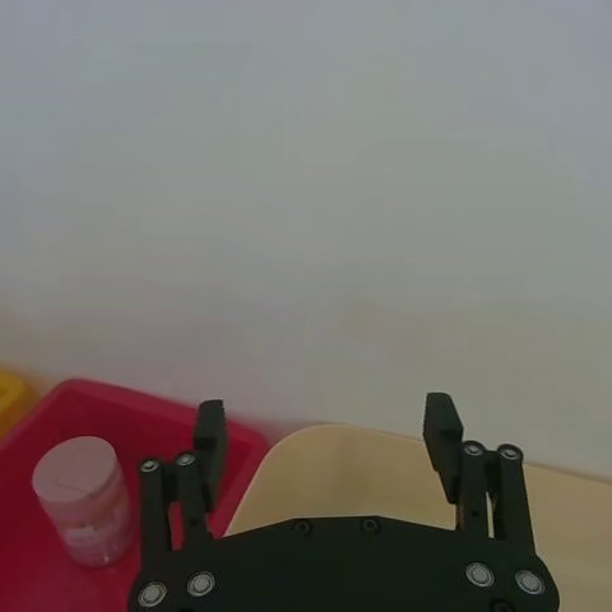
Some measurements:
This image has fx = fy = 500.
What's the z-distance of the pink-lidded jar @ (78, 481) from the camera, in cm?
30.5 centimetres or so.
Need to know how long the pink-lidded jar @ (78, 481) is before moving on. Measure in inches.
Roughly 3.5 inches.
